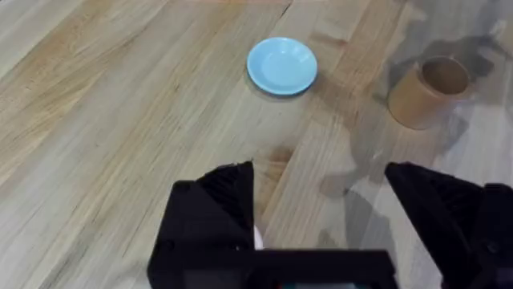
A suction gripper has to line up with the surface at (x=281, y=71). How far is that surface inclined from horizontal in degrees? 1
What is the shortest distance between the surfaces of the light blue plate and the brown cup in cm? 8.2
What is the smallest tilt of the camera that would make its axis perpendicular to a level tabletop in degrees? 24
